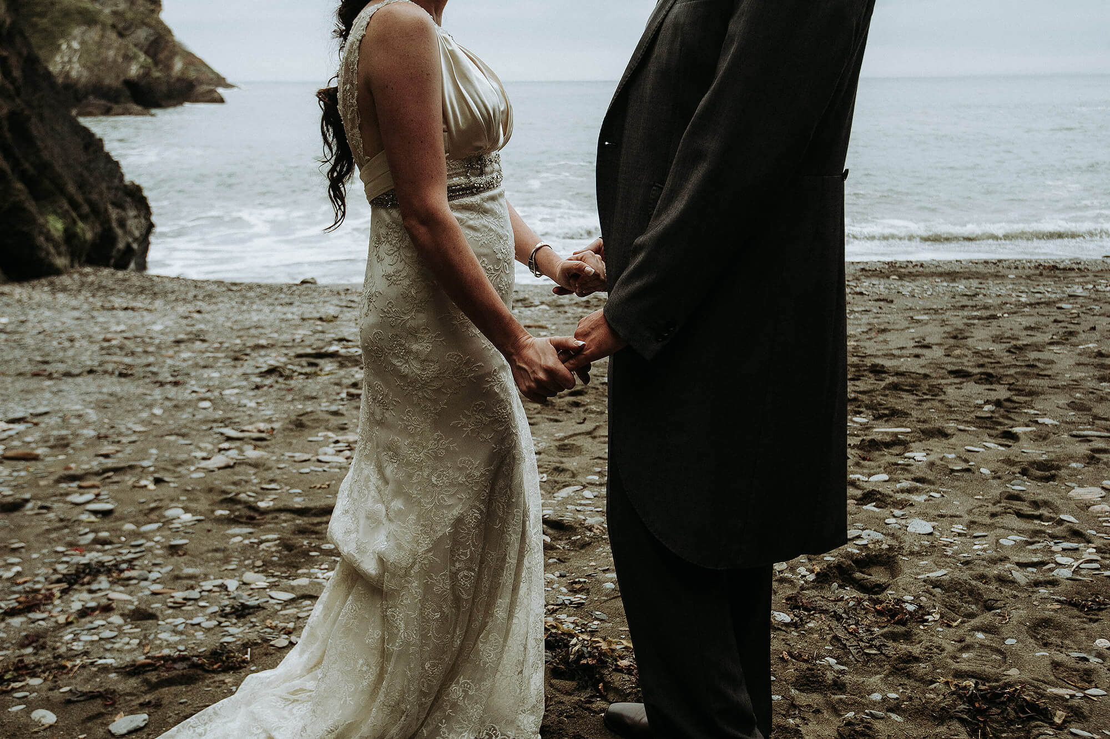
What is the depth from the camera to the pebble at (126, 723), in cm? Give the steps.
Edge pixels: (110, 731), (148, 716)
Physical span across the view ≈ 12.4 cm
Span in the image = √((148 − 110)² + (731 − 716)²) = 41 px
Focal length ≈ 840 px
Depth = focal length × physical span / span in the image = 840 × 12.4 / 41 = 254.0 cm
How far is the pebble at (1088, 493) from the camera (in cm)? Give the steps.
Edge pixels: (1068, 493), (1104, 493)
Physical span across the view ≈ 17.2 cm
Span in the image = 1104 − 1068 = 36 px
Depth = focal length × physical span / span in the image = 840 × 17.2 / 36 = 401.3 cm
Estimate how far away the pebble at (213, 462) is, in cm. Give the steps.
Edge pixels: (197, 467), (233, 459)
Physical span across the view ≈ 20.1 cm
Span in the image = √((233 − 197)² + (467 − 459)²) = 37 px
Depth = focal length × physical span / span in the image = 840 × 20.1 / 37 = 456.3 cm
